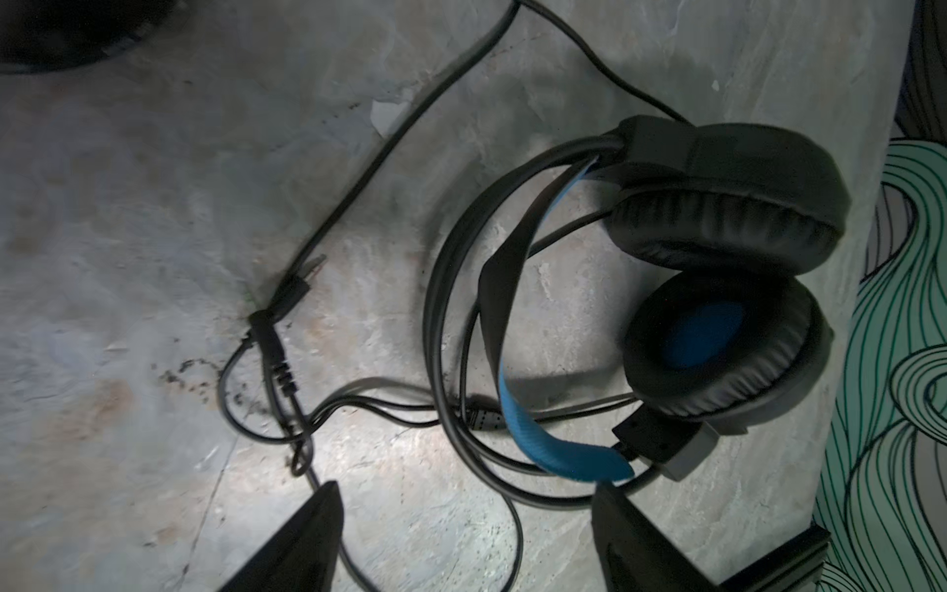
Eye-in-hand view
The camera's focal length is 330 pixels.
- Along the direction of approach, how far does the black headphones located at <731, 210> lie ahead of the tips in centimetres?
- 8.3 centimeters
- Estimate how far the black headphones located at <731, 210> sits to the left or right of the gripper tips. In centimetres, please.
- 11.7 centimeters right
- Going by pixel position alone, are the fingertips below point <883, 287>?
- yes
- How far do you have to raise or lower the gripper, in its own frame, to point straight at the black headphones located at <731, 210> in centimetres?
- 5.7 centimeters up
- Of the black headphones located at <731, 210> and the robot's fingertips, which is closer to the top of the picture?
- the black headphones located at <731, 210>
